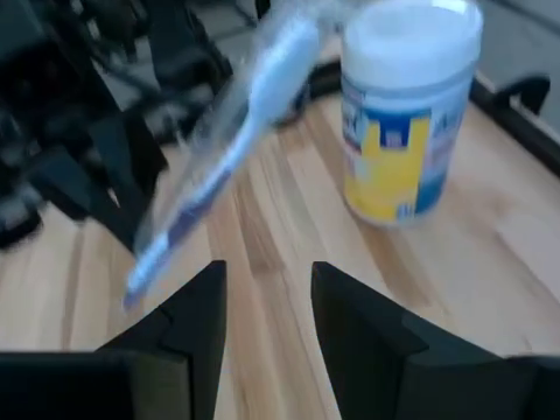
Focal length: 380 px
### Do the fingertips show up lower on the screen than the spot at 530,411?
No.

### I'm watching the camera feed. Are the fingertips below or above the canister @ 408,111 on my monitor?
In the 2D image, the fingertips are below the canister @ 408,111.

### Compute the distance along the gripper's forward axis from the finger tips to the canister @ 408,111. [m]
Roughly 0.223 m.

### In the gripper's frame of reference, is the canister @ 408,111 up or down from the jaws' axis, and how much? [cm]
It's 2.4 cm up in the gripper's frame.

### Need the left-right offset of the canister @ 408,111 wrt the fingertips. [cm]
13.2 cm right or so.

